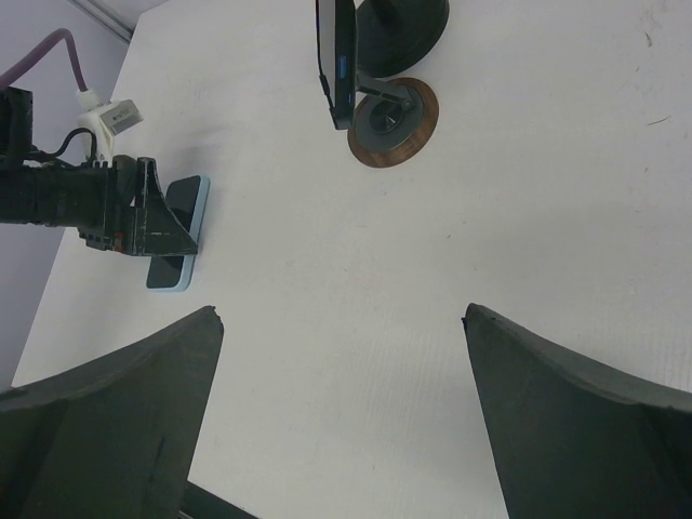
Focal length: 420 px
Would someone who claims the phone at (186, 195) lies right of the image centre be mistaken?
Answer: yes
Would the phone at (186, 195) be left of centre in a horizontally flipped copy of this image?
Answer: no
